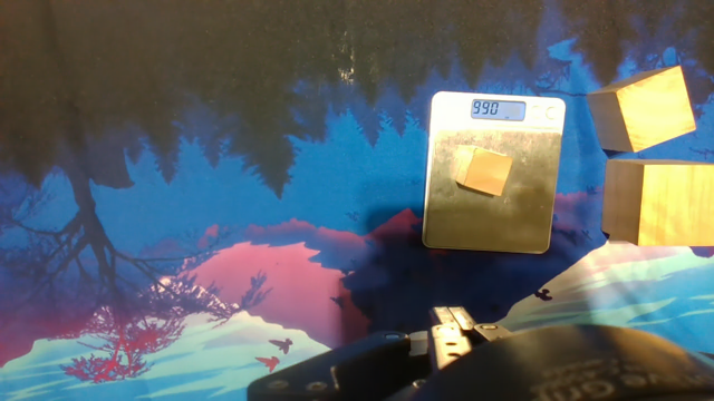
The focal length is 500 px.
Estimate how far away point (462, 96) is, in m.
0.400
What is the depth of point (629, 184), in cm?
38.5
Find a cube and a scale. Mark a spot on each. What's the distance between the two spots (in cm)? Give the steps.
Cube: at (640, 107), depth ~ 36.3 cm
Scale: at (494, 131), depth ~ 40.3 cm
Offset across the image ~ 9.5 cm
Depth offset = 40.3 - 36.3 = 4.0 cm
Distance = sqrt(offset across the image**2 + depth offset**2) = sqrt(9.5**2 + 4.0**2) = 10.3 cm
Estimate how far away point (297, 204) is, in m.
0.420
